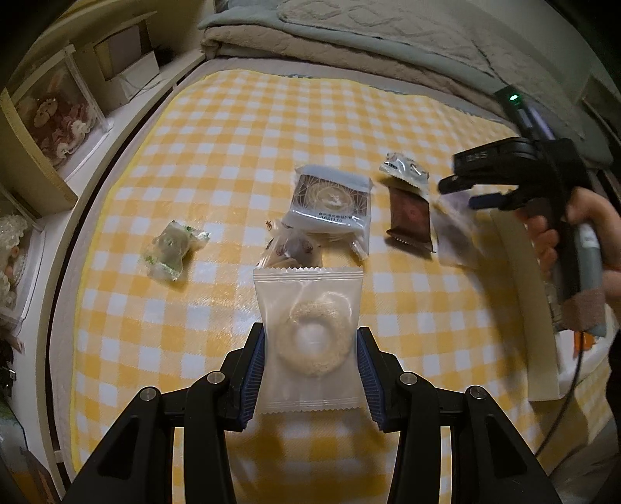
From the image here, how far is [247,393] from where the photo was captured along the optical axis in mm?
76

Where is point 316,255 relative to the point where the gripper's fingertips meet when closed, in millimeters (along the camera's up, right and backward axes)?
(45, 6, -87)

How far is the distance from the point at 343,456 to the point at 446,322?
165 mm

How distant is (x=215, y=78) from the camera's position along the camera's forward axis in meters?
0.353

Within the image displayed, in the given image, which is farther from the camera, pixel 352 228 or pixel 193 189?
pixel 193 189

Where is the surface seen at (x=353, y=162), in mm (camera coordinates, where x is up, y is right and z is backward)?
(139, 59, -305)

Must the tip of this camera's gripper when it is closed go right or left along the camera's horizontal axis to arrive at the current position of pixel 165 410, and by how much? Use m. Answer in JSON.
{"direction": "left", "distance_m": 0.049}

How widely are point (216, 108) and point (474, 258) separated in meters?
0.431

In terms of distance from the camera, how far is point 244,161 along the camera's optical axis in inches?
10.99

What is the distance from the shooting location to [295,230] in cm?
21.6

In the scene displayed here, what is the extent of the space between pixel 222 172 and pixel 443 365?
1.057ft

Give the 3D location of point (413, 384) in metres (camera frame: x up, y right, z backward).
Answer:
(-0.040, 0.035, -0.071)

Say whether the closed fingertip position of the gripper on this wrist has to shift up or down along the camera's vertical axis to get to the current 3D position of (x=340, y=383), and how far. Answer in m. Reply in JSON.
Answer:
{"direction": "down", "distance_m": 0.024}

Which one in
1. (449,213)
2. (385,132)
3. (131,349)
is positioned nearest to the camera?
(131,349)

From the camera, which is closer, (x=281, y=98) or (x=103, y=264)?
(x=103, y=264)

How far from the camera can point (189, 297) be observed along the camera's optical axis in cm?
19.9

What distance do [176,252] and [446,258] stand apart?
0.281 metres

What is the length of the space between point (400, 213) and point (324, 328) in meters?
0.189

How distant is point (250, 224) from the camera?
24.3cm

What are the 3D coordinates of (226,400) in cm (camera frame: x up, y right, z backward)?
(-4.3, -2.7, -6.9)

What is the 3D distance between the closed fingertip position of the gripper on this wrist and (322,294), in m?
0.022

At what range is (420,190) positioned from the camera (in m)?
0.294

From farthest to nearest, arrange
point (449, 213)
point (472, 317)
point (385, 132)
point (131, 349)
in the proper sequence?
point (385, 132)
point (449, 213)
point (472, 317)
point (131, 349)

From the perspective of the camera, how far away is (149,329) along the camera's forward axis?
18.0 centimetres

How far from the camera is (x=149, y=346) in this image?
174 mm

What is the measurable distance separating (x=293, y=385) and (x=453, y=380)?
7.25 inches

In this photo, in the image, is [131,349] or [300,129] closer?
[131,349]
